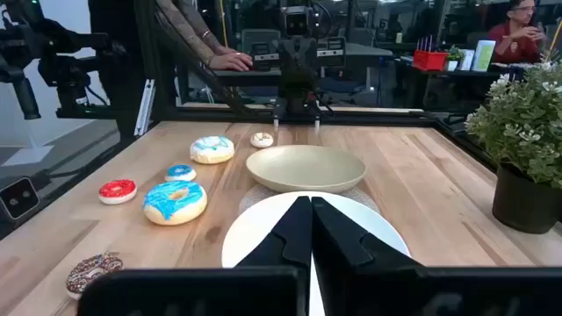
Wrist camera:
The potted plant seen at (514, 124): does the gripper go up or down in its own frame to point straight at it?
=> down
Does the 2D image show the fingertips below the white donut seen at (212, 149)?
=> yes
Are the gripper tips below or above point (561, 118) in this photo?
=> below
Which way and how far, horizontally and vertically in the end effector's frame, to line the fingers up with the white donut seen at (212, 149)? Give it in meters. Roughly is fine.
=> 0.15 to the left and 0.11 down
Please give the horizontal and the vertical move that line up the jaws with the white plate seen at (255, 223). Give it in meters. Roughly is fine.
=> 0.05 to the left and 0.13 down
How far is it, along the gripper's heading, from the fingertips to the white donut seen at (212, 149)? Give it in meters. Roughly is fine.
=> 0.41
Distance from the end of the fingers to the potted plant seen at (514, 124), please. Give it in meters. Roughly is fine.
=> 0.34
